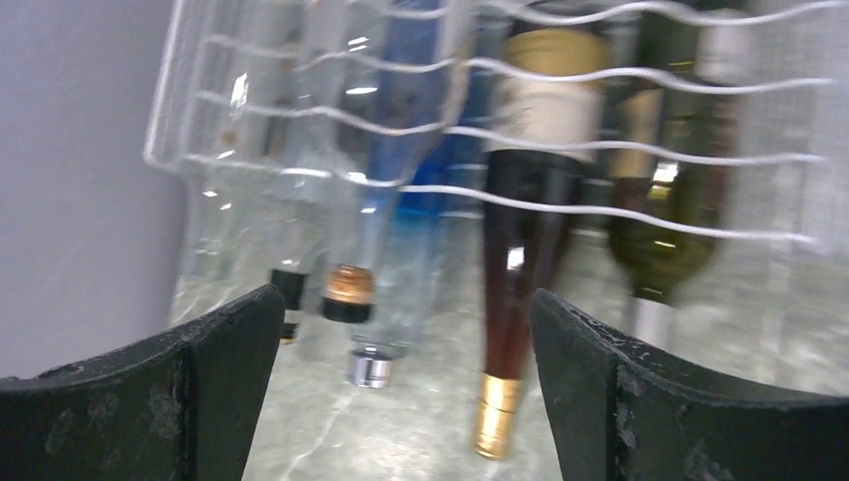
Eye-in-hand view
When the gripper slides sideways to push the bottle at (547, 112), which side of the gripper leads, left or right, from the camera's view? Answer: right
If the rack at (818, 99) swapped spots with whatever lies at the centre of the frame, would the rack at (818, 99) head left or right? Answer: left
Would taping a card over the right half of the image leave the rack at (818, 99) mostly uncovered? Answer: no
